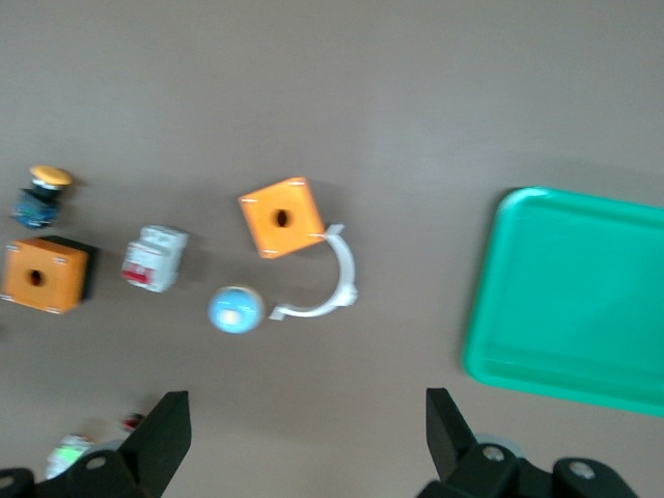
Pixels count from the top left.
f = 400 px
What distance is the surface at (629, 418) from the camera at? 55.6cm
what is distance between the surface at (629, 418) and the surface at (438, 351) 28.6cm
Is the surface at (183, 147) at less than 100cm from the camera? yes
